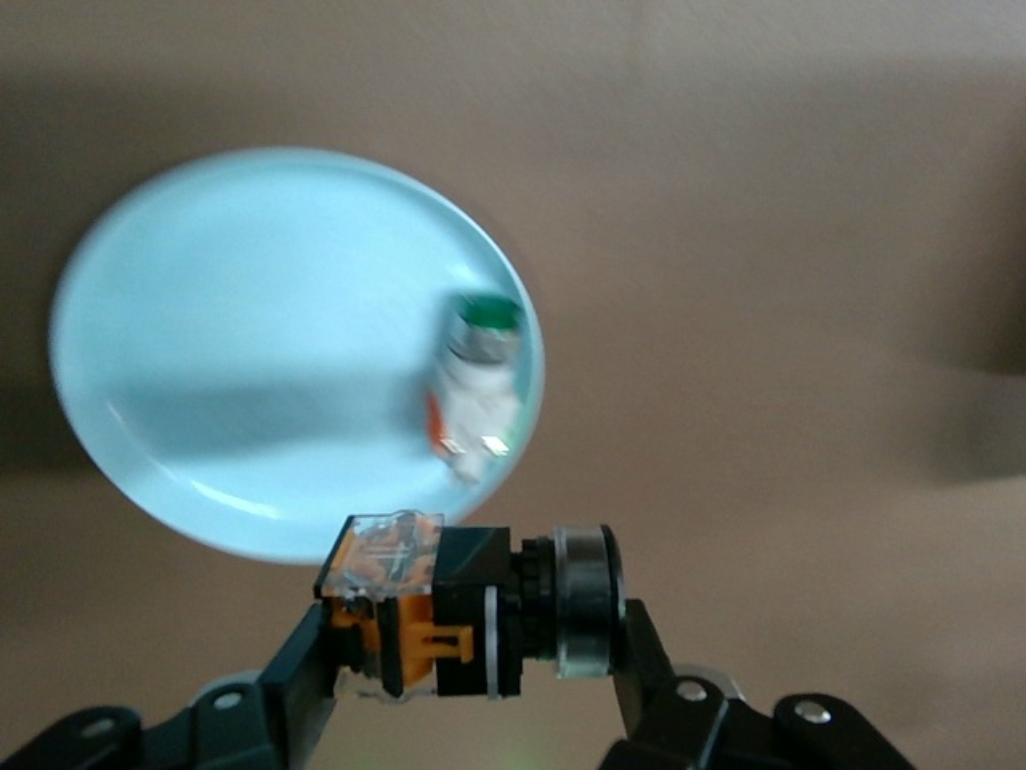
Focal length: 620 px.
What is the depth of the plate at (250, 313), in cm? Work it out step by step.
True size ≈ 18.3 cm
Edges: (68, 416), (522, 284)
Apparent size = √((522 - 68)² + (416 - 284)²) = 473 px
Distance = focal length · true size / apparent size = 620 · 18.3 / 473 = 24.0 cm
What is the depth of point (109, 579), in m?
0.294
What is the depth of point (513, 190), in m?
0.250
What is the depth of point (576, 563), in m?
0.141
